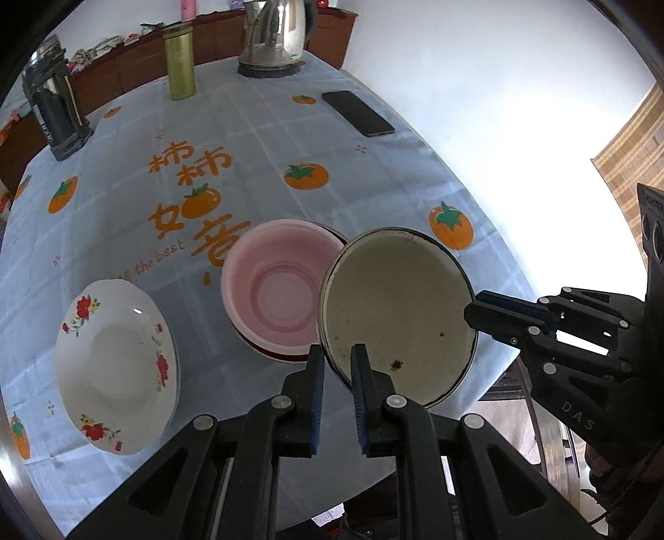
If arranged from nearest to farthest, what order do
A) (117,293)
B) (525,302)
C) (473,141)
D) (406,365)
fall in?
1. (525,302)
2. (406,365)
3. (117,293)
4. (473,141)

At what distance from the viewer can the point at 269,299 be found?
0.812 feet

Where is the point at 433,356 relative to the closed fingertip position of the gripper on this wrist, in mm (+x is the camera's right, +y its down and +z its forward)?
(69, 14, 33)

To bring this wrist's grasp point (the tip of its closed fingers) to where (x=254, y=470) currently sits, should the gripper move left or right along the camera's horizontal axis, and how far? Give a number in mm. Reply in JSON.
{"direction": "left", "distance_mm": 20}

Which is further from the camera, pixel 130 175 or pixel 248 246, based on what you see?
pixel 130 175

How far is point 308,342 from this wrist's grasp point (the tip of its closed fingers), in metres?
0.106

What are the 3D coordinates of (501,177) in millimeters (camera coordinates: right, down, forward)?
(976, -633, 1156)

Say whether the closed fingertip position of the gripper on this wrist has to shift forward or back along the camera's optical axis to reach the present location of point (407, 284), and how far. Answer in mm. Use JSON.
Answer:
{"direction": "forward", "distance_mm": 43}

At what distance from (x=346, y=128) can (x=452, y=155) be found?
1399 mm

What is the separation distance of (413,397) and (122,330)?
284 millimetres

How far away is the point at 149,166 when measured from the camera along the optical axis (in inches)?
11.57

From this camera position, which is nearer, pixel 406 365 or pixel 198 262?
pixel 406 365

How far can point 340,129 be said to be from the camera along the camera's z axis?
390 millimetres

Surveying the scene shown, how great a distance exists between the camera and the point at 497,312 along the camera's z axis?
0.128 metres

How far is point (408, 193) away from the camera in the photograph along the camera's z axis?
0.361m

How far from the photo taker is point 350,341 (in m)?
0.169

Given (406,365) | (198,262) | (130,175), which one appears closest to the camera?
(406,365)

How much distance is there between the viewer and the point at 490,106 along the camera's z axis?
0.981 meters

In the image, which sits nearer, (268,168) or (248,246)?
(248,246)

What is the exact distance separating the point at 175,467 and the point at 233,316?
0.139 meters

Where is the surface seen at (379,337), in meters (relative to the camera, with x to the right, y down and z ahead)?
(0.032, 0.037, 0.176)

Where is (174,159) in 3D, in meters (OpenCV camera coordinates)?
(-0.250, -0.199, 0.306)

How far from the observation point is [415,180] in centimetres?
37.7

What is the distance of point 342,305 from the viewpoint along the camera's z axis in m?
0.169

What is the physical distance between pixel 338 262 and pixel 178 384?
0.181 m

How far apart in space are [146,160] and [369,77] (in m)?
2.220

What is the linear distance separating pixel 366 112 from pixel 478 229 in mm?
310
